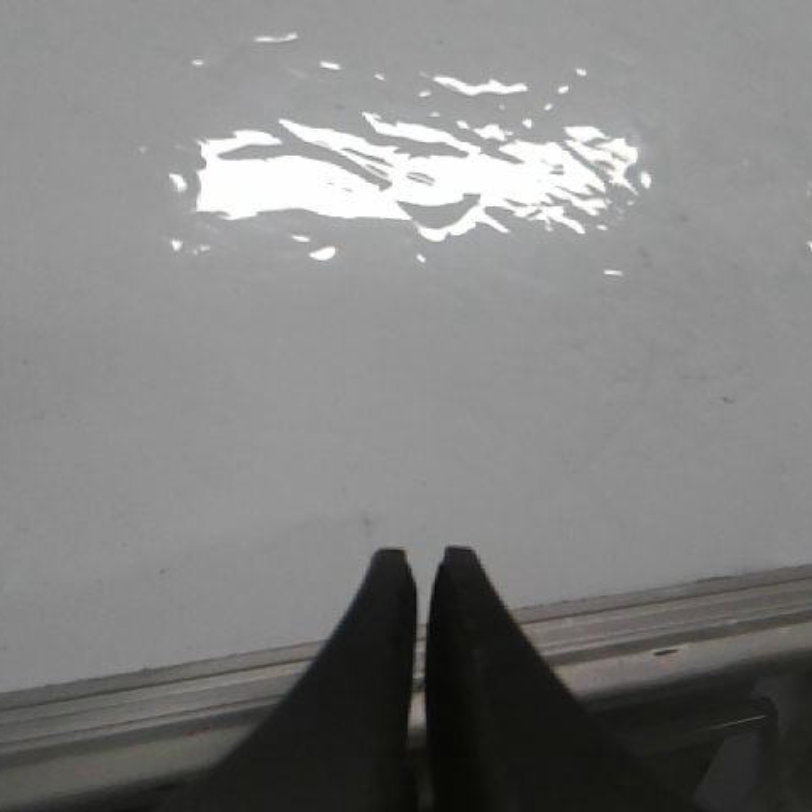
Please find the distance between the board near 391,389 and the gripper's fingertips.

About 77mm from the board near 391,389.

